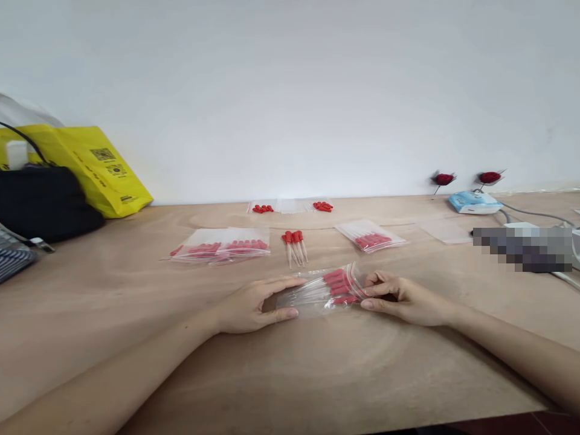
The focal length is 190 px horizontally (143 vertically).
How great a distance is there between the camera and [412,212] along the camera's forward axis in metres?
0.533

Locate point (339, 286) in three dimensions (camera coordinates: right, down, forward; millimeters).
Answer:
(81, 148, 300)

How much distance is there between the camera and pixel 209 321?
0.786 feet

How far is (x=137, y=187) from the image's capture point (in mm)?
663

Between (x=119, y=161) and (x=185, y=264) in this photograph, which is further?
(x=119, y=161)

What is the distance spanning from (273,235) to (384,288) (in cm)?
28.1

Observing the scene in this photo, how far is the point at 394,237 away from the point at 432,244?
9.3 centimetres

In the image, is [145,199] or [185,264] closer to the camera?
[185,264]

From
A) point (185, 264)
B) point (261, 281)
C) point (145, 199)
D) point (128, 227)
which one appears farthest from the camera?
point (145, 199)

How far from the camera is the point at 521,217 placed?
1.538 ft

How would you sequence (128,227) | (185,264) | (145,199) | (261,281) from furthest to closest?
(145,199)
(128,227)
(185,264)
(261,281)

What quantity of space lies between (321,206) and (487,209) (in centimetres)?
46.4

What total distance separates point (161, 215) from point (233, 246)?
351 millimetres

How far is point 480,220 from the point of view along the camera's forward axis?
1.523 ft

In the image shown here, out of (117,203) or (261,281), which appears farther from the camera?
(117,203)

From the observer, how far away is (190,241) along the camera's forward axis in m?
0.443

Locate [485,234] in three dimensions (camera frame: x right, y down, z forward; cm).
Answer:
(45.5, 5.2, 39.4)

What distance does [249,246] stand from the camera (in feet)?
1.309

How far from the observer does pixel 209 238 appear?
44.9 cm

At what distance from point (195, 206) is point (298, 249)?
1.450 feet

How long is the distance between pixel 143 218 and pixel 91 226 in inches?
4.31

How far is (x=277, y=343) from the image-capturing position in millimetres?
240

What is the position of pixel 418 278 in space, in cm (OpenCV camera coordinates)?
(22.3, 14.1, 30.6)
